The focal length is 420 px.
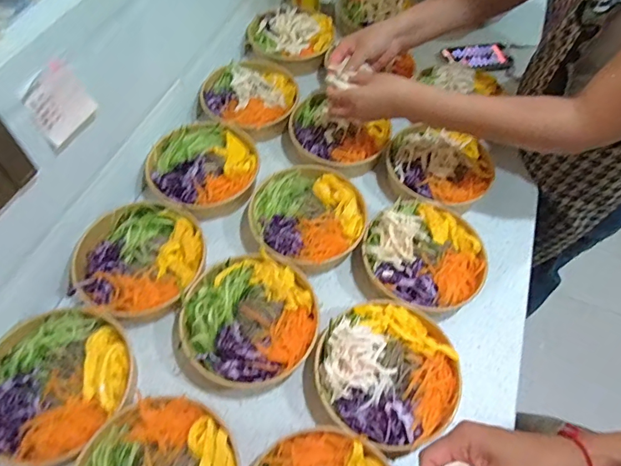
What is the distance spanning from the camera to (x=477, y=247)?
2.022 feet

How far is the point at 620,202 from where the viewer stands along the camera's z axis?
707 millimetres

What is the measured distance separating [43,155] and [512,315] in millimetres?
643

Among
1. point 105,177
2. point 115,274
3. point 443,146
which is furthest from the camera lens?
point 443,146

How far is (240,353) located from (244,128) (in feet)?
1.246

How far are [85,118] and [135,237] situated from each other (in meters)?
0.166

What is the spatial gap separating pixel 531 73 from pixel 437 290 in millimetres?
425

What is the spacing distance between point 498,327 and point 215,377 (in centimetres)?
39.5

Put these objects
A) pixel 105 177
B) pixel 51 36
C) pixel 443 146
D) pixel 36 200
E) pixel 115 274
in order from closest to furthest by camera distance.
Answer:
pixel 51 36
pixel 36 200
pixel 115 274
pixel 105 177
pixel 443 146

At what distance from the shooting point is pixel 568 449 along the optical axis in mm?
324

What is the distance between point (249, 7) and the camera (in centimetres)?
95.3

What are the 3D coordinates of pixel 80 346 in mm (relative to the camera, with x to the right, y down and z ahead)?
(-274, 135, 502)

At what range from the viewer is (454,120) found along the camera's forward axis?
58.3cm

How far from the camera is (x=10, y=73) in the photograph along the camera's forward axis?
403 millimetres

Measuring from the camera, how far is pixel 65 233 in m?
0.557

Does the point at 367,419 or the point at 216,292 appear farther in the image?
the point at 216,292

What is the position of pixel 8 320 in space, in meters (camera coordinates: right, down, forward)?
(-0.367, 0.107, 0.511)

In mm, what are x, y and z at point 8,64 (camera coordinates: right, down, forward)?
(-287, -160, 400)

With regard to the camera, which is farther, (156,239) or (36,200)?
(156,239)

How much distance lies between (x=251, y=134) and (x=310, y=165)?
0.385ft

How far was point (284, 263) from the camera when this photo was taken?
1.904ft

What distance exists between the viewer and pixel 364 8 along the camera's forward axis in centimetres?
91.1
